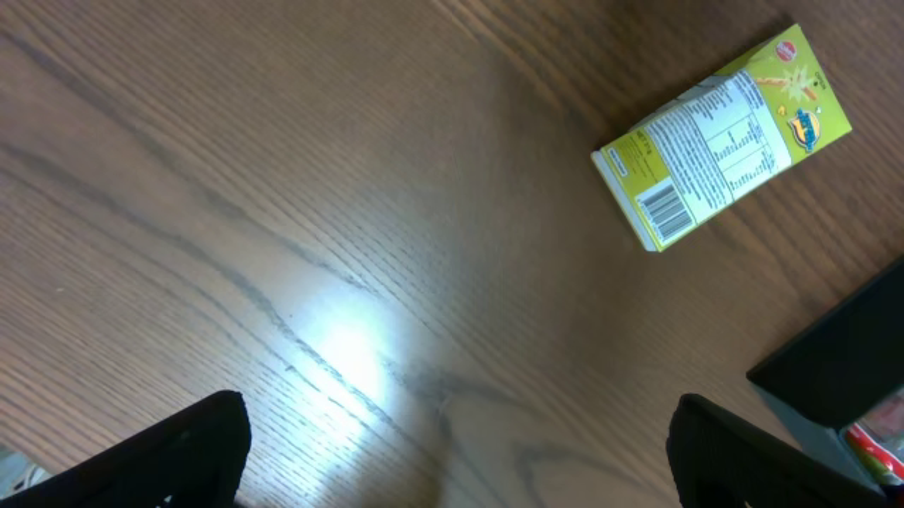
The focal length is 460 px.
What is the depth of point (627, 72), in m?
0.314
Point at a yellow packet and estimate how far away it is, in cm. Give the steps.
Location: (757, 117)
Edges: (620, 205), (823, 75)
Size in the image = sqrt((823 - 620)^2 + (205 - 75)^2) = 241 px
True size ≈ 15.0 cm
Distance = focal length * true size / size in the image = 460 * 15.0 / 241 = 28.6 cm
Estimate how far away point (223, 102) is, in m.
0.314
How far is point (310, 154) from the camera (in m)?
0.319
